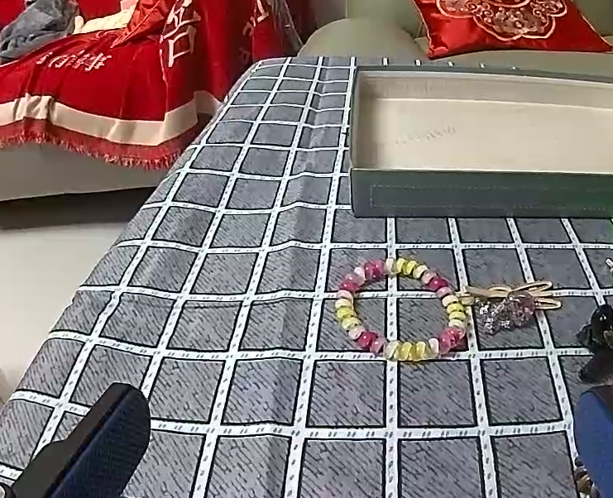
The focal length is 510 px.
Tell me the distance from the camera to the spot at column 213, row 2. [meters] 0.899 meters
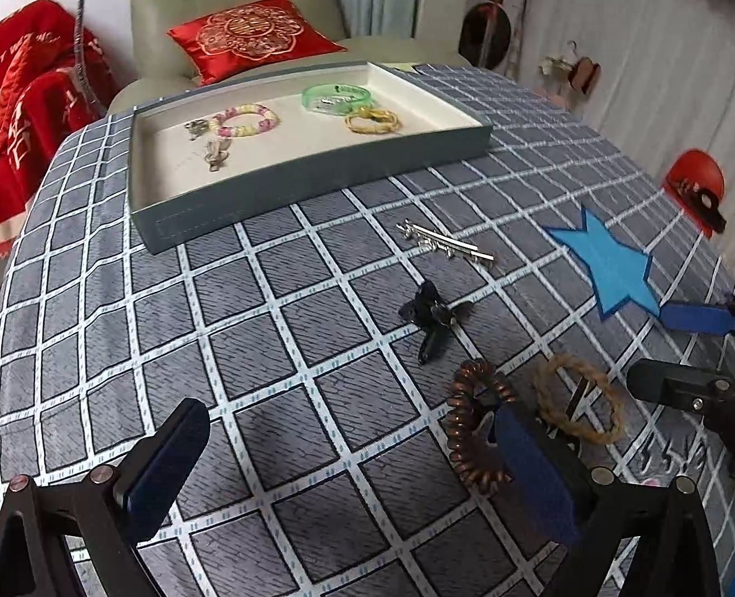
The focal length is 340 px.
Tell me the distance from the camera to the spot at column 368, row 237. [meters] 0.204 meters
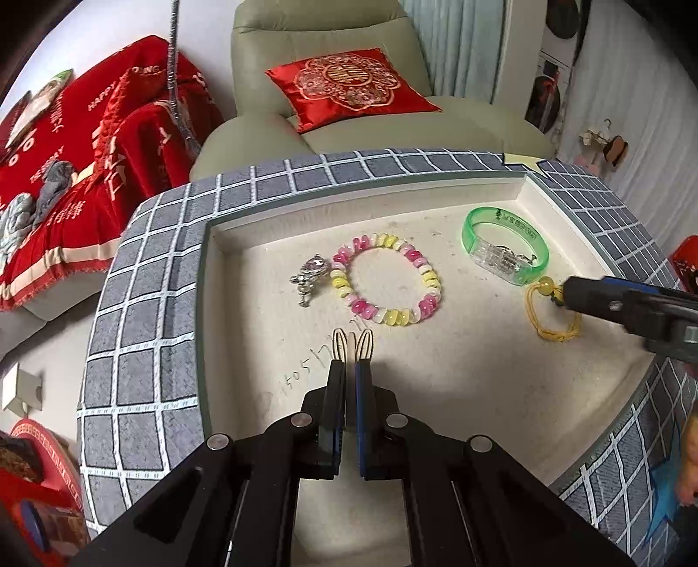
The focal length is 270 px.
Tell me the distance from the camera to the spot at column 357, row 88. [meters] 0.574 meters
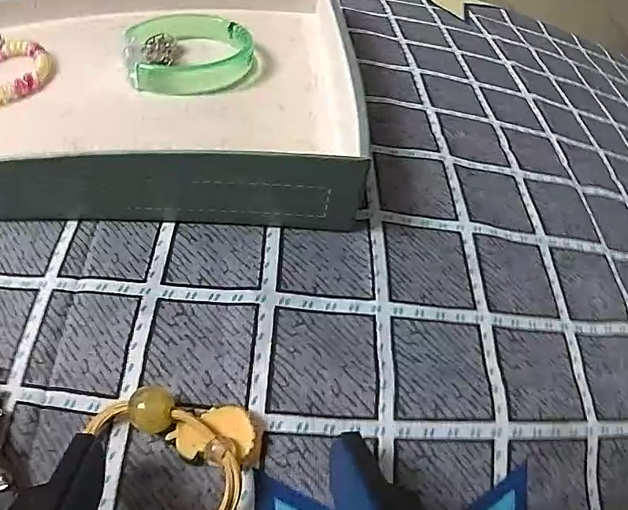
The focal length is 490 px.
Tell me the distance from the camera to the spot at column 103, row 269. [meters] 0.159 meters
